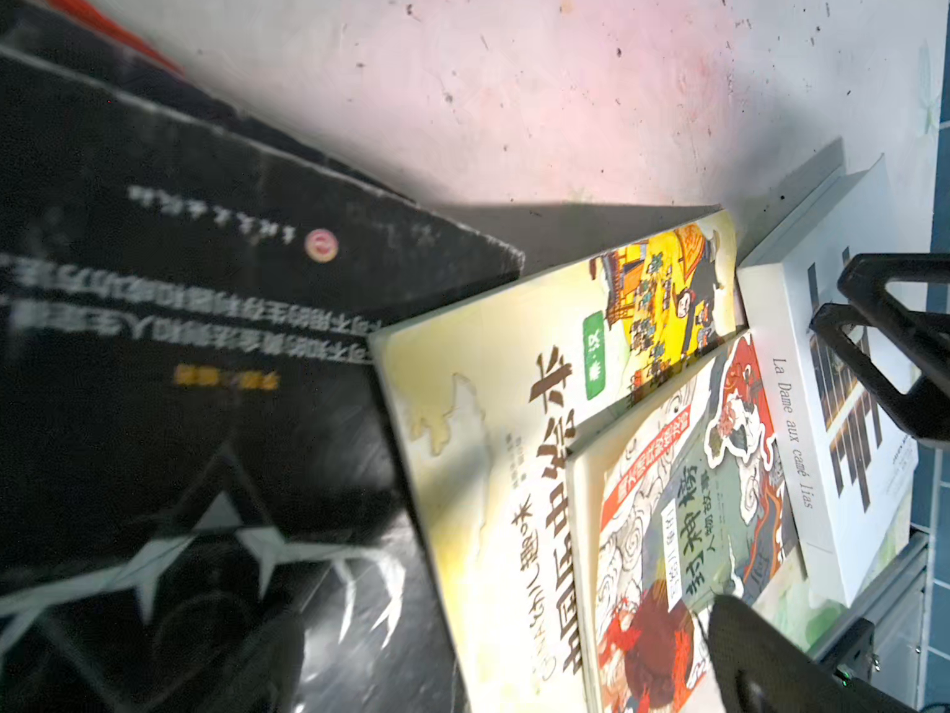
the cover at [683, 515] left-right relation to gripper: right
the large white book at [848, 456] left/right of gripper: right
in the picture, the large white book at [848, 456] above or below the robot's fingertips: above
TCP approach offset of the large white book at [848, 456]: 7.0 inches
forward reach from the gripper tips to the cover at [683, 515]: 3.6 inches
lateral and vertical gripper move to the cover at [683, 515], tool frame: right: 3.5 inches; down: 2.7 inches
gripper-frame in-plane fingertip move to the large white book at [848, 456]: right: 9.7 inches; down: 3.9 inches
